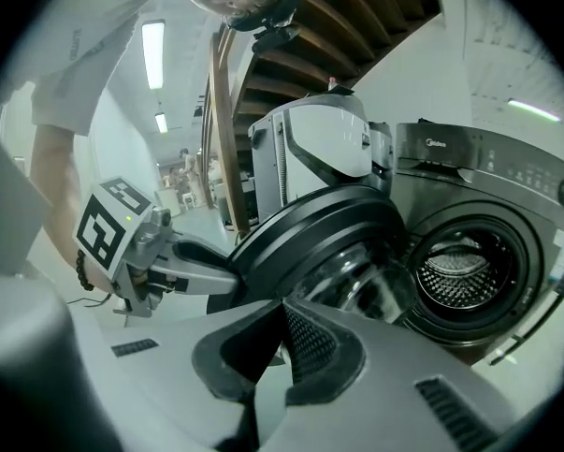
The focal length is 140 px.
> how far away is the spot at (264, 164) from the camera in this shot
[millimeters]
~790 mm
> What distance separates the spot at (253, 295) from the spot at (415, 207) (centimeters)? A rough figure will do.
~145 cm
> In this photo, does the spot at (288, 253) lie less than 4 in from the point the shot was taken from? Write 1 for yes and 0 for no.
0
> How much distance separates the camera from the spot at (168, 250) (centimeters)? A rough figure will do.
~13 cm
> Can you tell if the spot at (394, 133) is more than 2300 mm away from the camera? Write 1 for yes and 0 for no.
0
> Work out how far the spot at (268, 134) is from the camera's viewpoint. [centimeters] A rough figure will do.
~68 cm
